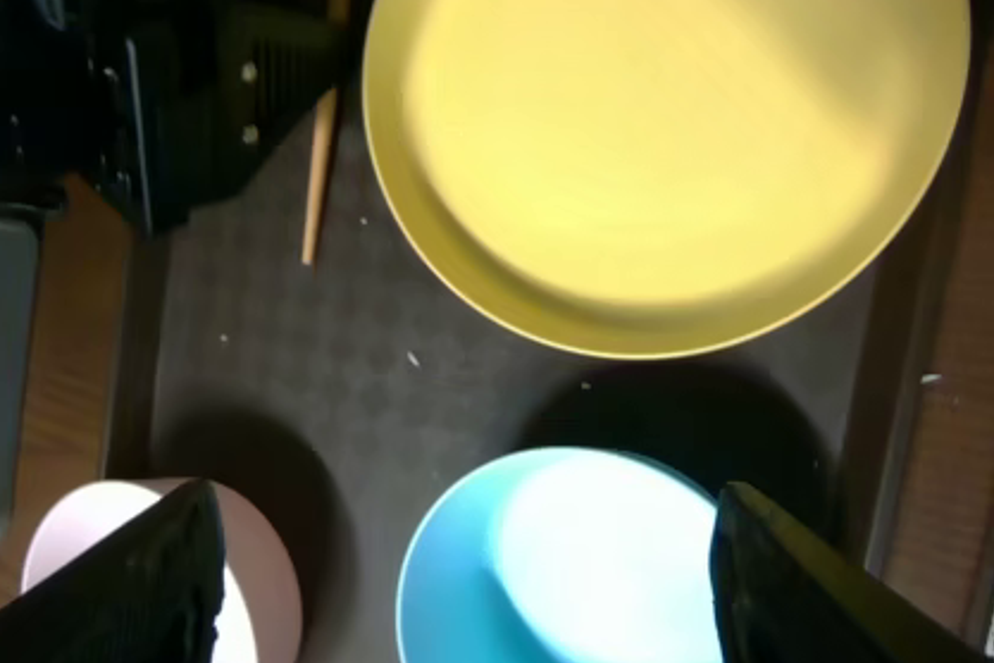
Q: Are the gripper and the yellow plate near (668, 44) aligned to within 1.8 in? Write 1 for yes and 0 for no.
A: 0
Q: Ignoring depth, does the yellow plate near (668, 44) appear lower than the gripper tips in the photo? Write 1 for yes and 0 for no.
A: 0
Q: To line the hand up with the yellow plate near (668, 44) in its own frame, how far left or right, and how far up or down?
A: right: 2.7 in, up: 1.3 in
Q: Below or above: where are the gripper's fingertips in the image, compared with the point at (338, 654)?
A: above
